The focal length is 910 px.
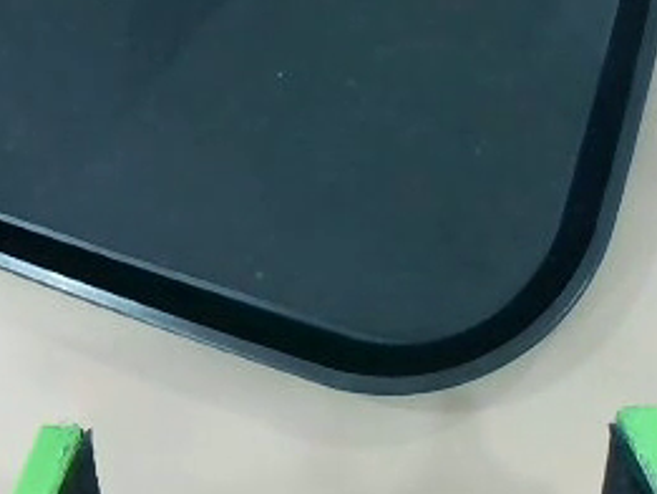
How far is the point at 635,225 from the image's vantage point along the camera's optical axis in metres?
0.234

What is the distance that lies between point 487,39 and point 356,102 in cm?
4.2

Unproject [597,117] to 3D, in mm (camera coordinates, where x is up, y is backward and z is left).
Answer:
(35, -240, -74)

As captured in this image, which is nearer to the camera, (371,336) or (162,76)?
(371,336)

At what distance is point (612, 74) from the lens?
24.1 centimetres

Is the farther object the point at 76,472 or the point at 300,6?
the point at 300,6

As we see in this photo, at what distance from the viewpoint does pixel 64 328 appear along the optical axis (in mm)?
271

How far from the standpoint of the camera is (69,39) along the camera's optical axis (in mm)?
293

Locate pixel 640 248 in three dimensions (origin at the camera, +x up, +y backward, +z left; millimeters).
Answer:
(-1, -232, -82)

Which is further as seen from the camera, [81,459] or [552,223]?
[552,223]

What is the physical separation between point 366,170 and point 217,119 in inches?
1.95

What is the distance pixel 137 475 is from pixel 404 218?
0.347 ft

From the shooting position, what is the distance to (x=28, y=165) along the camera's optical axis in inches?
11.22

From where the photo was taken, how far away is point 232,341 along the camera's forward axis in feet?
0.790

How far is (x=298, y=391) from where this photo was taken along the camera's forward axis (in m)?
0.248

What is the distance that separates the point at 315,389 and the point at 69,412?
0.253 ft

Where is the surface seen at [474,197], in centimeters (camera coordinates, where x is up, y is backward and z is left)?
(1.3, -24.4, -3.9)

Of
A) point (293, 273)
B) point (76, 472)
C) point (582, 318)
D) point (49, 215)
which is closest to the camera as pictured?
point (76, 472)

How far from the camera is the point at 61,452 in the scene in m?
0.125

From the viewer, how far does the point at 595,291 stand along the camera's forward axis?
23.3 cm

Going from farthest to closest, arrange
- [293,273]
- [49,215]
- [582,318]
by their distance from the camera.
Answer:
[49,215] > [293,273] > [582,318]

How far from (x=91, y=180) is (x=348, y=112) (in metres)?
0.083

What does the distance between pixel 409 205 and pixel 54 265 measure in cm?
10.7
